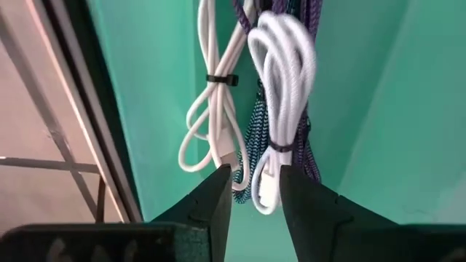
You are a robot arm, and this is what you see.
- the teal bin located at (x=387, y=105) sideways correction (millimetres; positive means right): +73
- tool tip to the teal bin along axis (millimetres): 28
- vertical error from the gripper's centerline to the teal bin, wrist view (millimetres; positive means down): -26
